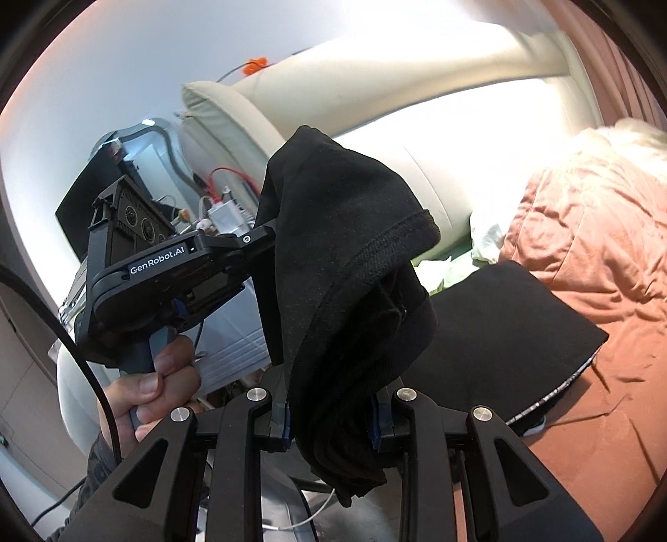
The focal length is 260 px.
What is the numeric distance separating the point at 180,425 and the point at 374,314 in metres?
0.07

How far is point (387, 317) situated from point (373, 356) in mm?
12

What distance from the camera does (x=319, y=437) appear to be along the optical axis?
8.2cm

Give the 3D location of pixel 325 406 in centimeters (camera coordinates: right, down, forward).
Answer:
(-0.2, 3.7, 7.9)

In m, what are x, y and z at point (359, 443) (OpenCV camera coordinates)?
(0.011, 0.059, 0.089)

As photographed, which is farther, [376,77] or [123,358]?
[376,77]

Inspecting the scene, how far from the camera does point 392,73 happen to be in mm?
558

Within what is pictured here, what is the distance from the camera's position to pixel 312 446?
8.5cm

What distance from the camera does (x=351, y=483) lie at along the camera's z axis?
0.10 m

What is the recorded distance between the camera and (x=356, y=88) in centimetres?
57.4

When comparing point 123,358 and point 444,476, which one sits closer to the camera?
point 444,476

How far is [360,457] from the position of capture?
9.0cm

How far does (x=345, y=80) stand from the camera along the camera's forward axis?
56.1cm

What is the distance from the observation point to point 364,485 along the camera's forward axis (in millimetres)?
96

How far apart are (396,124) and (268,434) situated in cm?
73.9
